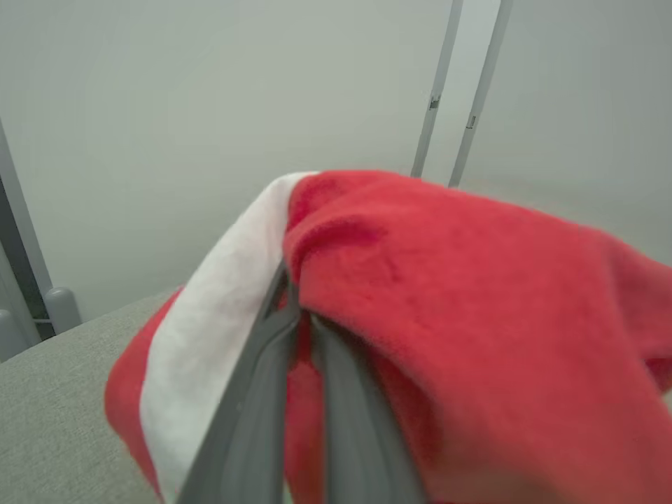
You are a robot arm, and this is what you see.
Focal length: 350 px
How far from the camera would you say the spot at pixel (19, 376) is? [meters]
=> 0.260
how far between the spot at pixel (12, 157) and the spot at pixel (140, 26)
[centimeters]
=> 24.0
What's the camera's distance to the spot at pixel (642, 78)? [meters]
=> 0.736
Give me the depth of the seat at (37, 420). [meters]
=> 0.223
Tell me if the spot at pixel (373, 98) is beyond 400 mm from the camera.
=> yep
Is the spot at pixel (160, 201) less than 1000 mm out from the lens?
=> yep
